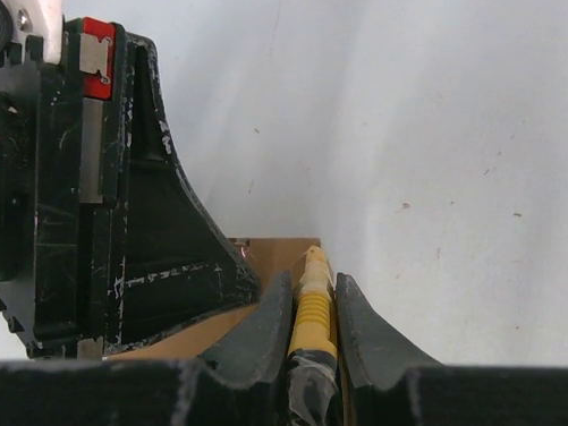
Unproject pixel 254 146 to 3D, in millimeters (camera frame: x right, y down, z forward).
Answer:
(-20, -47, 321)

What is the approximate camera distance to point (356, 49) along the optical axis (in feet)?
1.106

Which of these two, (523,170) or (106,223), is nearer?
(106,223)

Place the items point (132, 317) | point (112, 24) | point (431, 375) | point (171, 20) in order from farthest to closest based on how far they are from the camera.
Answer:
point (171, 20), point (132, 317), point (112, 24), point (431, 375)

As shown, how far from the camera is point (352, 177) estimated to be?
295mm

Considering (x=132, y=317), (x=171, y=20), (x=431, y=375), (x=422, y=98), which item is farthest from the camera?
(x=171, y=20)

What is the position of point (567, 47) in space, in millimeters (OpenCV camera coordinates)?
(199, -117, 300)

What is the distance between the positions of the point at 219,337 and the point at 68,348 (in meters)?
0.086

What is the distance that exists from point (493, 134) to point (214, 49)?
0.734ft

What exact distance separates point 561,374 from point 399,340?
57 mm

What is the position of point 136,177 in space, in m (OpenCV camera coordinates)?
(-0.049, -0.012, 0.153)

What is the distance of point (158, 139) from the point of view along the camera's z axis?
0.491 feet

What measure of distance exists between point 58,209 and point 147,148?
36 millimetres

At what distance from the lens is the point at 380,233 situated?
27.5cm

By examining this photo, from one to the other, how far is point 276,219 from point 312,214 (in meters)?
0.024

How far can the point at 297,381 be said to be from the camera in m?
0.083

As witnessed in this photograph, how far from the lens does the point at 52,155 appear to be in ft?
0.402

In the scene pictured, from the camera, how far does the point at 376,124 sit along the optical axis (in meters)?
0.307

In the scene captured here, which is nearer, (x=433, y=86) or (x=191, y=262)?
(x=191, y=262)

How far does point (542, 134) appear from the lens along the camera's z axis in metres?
0.278

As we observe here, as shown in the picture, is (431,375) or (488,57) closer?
(431,375)

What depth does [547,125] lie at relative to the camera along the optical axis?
0.280 meters

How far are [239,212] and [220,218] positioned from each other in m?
0.014
